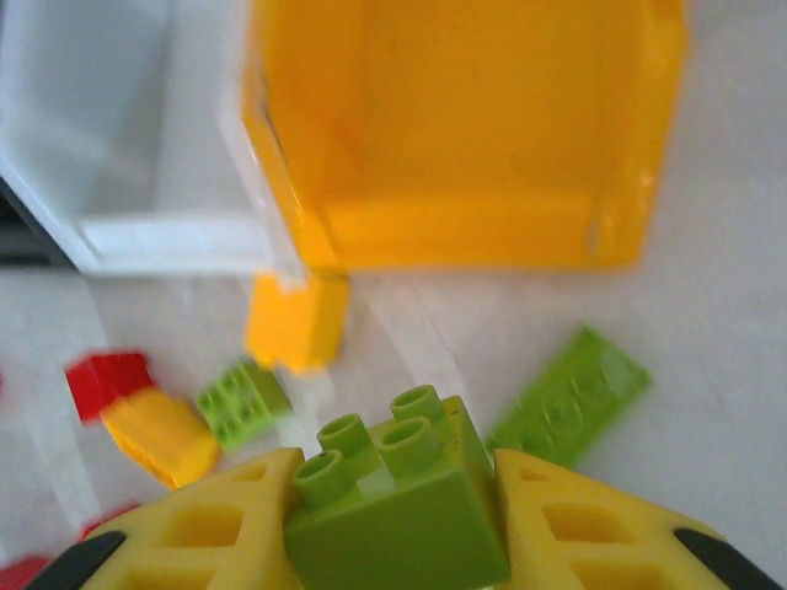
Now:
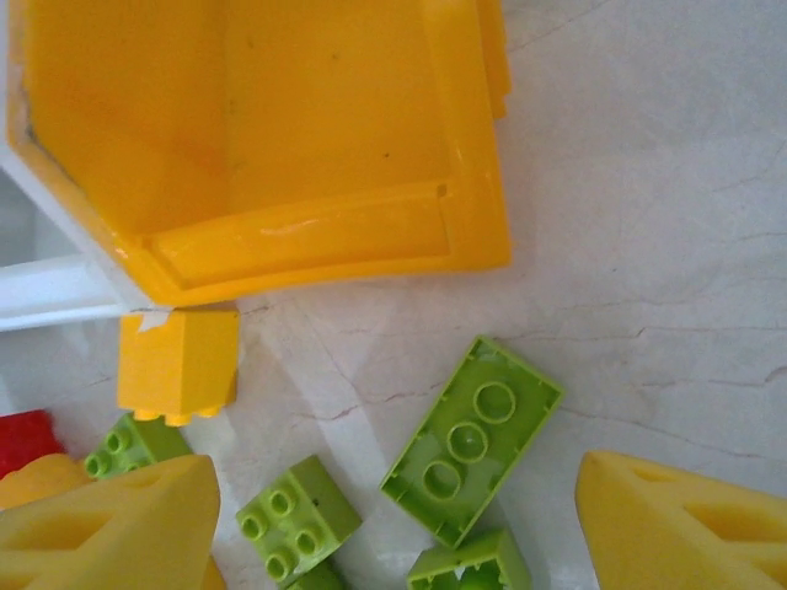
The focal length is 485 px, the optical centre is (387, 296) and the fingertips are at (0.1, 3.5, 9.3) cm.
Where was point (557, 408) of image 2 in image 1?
[641, 397]
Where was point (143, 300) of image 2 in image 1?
[292, 259]
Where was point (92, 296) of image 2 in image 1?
[240, 251]
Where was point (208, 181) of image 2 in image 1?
[353, 163]
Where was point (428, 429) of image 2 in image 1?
[528, 399]
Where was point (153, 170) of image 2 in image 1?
[325, 148]
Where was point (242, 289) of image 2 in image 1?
[388, 260]
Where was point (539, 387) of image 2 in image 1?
[630, 376]
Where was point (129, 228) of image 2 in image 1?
[307, 195]
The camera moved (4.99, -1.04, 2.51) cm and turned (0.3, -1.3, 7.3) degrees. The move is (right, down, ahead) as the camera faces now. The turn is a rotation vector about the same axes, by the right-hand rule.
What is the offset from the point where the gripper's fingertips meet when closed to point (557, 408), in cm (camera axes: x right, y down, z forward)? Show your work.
Same point in image 1: (641, 397)
Lens distortion: small
Corrected for the turn = (641, 397) rotated by (-0.3, 1.3, -7.3) degrees = (667, 367)
Disparity in x = 667 - 557 = 110 px
Pixels from centre = 667 - 387 = 280 px
Depth = (focal length * move right - pixels from centre * move ahead) / disparity = (485 * 4.99 - 280 * 2.51) / 110 = (2420.15 - 702.8) / 110 = 1717.35 / 110 = 15.6 cm
Right of the camera = (x - centre x) * depth / focal length = (557 - 387) * 15.6 / 485 = 5.5 cm
Down from the camera = (y - centre y) * depth / focal length = (408 - 296) * 15.6 / 485 = 3.6 cm
Offset = (right, down, depth) - fingertips = (5.5, 3.6, 15.6) - (0.1, 3.5, 9.3) = (5.4, 0.1, 6.3) cm
If I closed now, would that point be between the fingertips? no
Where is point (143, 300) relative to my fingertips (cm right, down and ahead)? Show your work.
Same point in image 1: (292, 259)
Lens distortion: small
Corrected for the turn = (292, 259) rotated by (-0.3, 1.3, -7.3) degrees = (300, 273)
Disparity in x = 300 - 143 = 157 px
Pixels from centre = 300 - 387 = -87 px
Depth = (focal length * move right - pixels from centre * move ahead) / disparity = (485 * 4.99 - (-87) * 2.51) / 157 = (2420.15 - (-218.37)) / 157 = 2638.52 / 157 = 16.8 cm
Right of the camera = (x - centre x) * depth / focal length = (143 - 387) * 16.8 / 485 = -8.5 cm
Down from the camera = (y - centre y) * depth / focal length = (300 - 296) * 16.8 / 485 = 0.1 cm
Offset = (right, down, depth) - fingertips = (-8.5, 0.1, 16.8) - (0.1, 3.5, 9.3) = (-8.6, -3.4, 7.5) cm
If I closed now, would that point be between the fingertips? no
